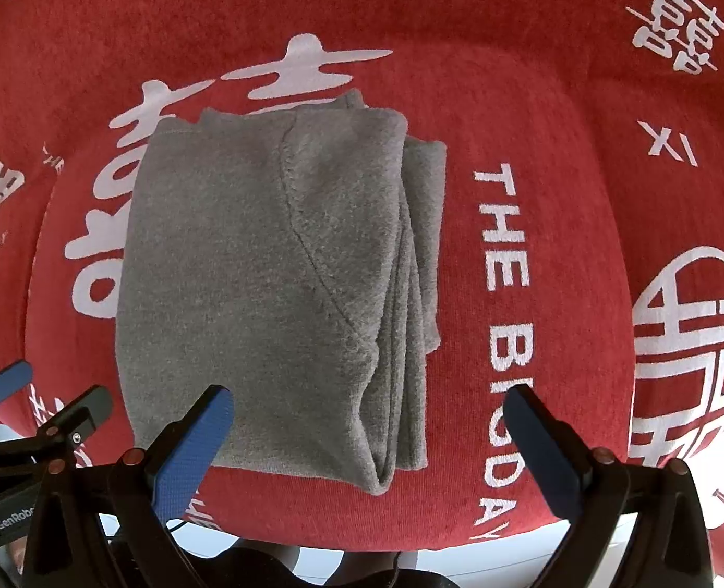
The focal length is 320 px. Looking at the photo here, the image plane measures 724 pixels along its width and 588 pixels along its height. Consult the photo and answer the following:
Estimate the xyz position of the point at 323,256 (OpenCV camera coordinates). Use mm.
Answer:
(-22, -22, 189)

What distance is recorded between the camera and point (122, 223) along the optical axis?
0.912 ft

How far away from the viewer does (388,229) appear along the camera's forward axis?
180 mm

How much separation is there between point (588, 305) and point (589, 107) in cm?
27.6

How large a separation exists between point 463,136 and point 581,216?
0.455 ft

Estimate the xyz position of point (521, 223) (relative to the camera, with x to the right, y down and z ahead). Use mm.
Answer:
(135, -60, 248)

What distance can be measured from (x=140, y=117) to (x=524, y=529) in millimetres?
636

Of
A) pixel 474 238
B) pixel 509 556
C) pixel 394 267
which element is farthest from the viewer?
pixel 509 556

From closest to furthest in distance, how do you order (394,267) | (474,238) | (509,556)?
(394,267) → (474,238) → (509,556)

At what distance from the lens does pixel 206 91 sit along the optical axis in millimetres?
312

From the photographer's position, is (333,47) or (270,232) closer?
(270,232)

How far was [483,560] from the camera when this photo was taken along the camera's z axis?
0.691 m

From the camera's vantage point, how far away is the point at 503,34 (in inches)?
11.32

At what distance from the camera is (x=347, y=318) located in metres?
0.180

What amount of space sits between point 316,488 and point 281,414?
7.5 cm

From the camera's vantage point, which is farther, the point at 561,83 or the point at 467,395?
the point at 561,83

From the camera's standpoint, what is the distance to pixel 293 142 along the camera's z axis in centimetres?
20.7

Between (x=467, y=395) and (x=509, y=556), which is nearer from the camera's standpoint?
(x=467, y=395)

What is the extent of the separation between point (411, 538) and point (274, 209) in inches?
11.07

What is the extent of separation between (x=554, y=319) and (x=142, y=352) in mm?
346

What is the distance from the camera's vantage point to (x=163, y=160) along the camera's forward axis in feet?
0.857

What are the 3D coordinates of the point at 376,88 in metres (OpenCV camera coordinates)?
(0.013, -0.219, 0.298)

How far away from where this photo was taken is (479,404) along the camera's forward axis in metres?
0.216
